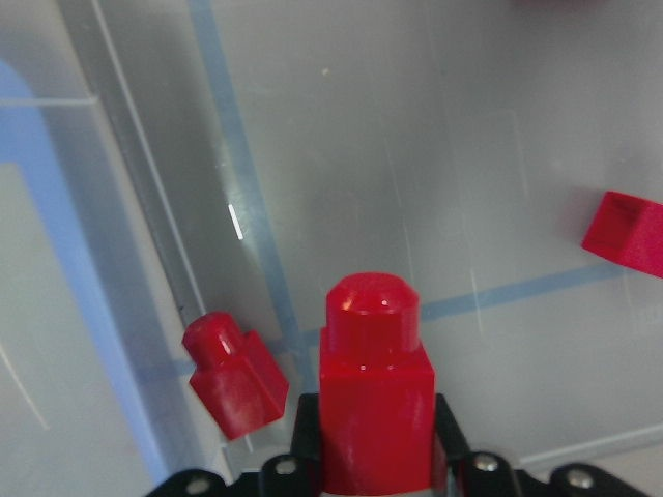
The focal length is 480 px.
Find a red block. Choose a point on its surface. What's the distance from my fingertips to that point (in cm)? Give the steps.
Where the fingertips would meet: pixel (371, 422), depth ≈ 16.0 cm
Red block: pixel (625, 233), depth ≈ 22.2 cm
Ahead = object depth - fingertip depth = 22.2 - 16.0 = 6.2 cm
Right of the fingertips ≈ 12.2 cm
Down from the fingertips ≈ -6.5 cm
Distance = √(ahead² + right² + down²) = √(6.2² + 12.2² + (-6.5)²) = 15.2 cm
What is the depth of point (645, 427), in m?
0.281
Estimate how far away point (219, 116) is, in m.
0.229
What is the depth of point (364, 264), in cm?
25.0
